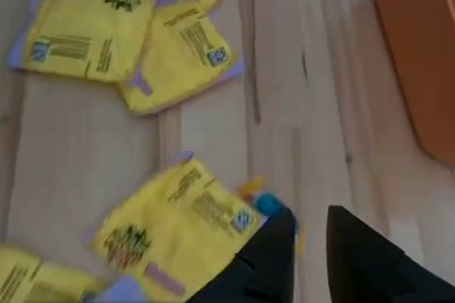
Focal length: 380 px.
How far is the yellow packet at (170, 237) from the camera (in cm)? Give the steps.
Actual span ≈ 7.0 cm
Edge pixels: (135, 278), (218, 183)
Span in pixels = sqrt((218 - 135)^2 + (278 - 183)^2) = 126 px
Distance from the camera = focal length * actual span / span in pixels = 380 * 7.0 / 126 = 21.1 cm
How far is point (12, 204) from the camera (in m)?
0.206
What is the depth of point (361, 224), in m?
0.091
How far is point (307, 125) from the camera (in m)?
0.268
